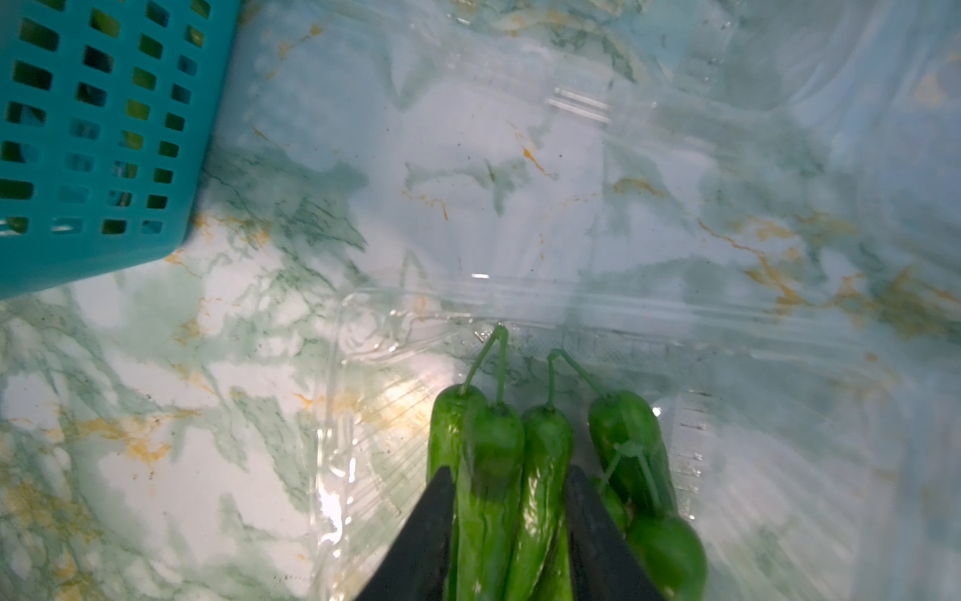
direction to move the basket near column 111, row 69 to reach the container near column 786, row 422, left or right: right
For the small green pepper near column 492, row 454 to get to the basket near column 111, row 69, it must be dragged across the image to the left.
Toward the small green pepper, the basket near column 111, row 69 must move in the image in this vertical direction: down.
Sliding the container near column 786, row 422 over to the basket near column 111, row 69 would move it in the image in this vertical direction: up.
